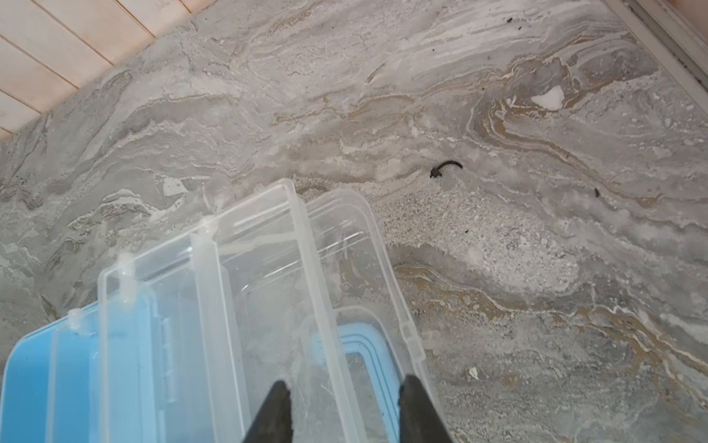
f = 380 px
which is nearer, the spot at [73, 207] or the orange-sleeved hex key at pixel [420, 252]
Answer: no orange-sleeved hex key visible
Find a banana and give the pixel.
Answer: not in this picture
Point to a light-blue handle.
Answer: [366, 340]
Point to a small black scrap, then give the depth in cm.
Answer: [444, 169], 30 cm
